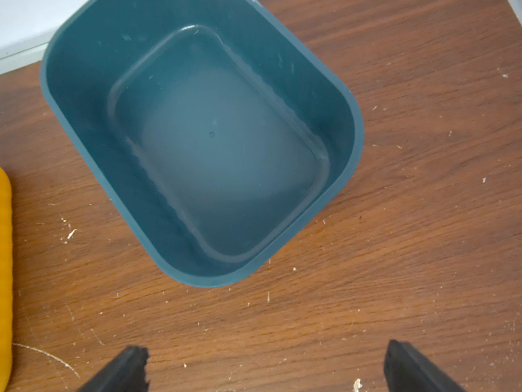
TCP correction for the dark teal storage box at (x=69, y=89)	Left by 16.4 cm / up by 6.8 cm
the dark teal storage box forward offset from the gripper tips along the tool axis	19.0 cm
